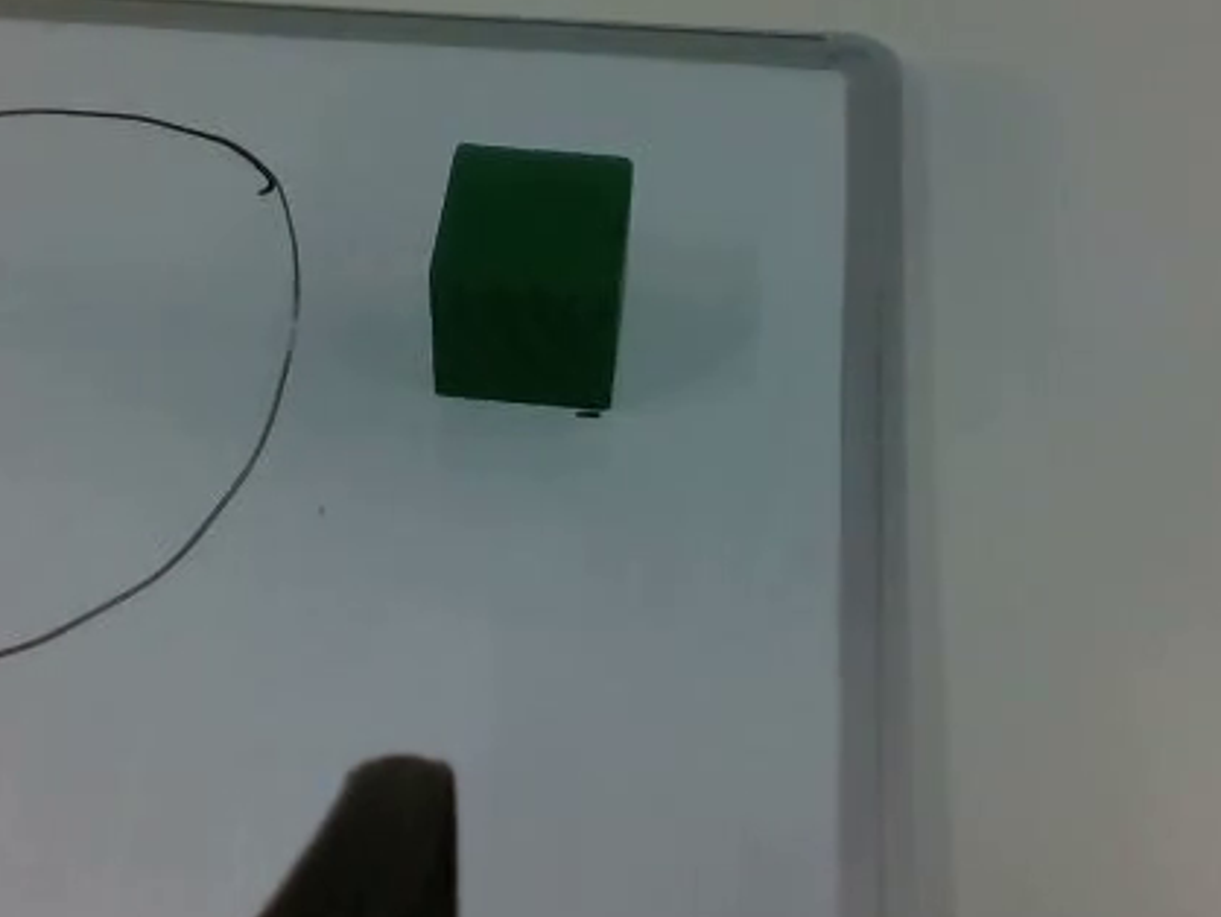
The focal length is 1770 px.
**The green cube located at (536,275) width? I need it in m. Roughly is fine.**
0.05 m

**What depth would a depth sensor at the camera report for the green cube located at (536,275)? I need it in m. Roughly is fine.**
0.45 m

